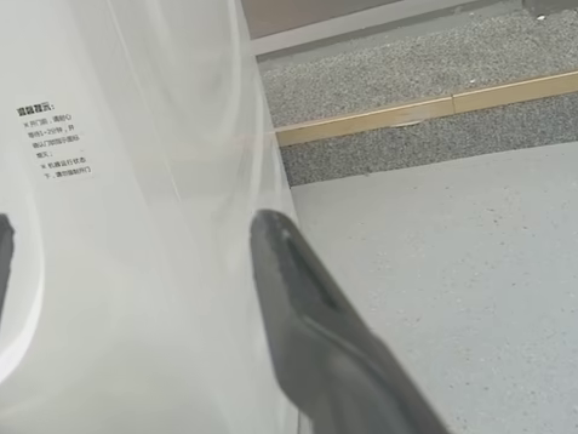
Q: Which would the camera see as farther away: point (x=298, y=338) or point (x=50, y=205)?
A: point (x=50, y=205)
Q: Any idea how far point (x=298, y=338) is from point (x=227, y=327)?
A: 15 in
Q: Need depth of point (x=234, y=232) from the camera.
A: 21 in
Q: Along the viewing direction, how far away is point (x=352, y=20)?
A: 48 in
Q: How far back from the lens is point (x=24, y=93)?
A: 12 in
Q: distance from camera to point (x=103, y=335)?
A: 16 in
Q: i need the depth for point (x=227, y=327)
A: 18 in
